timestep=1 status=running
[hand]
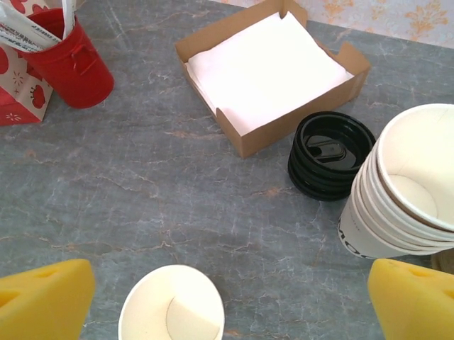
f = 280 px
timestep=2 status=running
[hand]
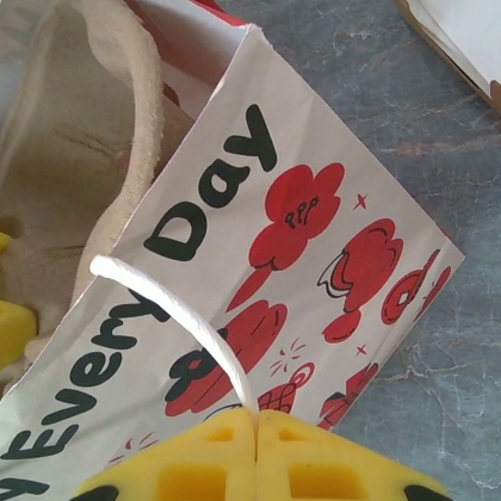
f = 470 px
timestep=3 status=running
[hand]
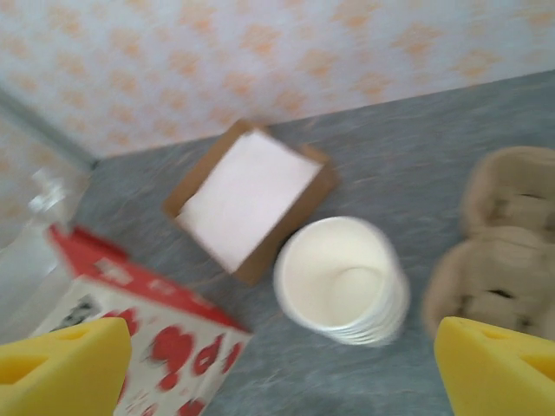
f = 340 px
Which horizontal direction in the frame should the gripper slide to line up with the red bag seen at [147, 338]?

left

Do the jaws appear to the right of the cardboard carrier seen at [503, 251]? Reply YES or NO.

NO

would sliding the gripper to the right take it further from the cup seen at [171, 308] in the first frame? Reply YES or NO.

YES

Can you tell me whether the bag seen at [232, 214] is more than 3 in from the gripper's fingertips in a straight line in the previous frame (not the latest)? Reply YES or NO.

NO

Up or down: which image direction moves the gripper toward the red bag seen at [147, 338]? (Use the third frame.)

down

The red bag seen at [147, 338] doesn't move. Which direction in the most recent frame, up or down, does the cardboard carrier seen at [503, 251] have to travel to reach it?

down

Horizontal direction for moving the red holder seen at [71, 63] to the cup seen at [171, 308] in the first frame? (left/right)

right

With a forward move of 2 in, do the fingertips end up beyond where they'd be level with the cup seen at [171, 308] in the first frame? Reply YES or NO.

NO

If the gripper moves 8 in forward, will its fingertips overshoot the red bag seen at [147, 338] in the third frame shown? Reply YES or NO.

YES

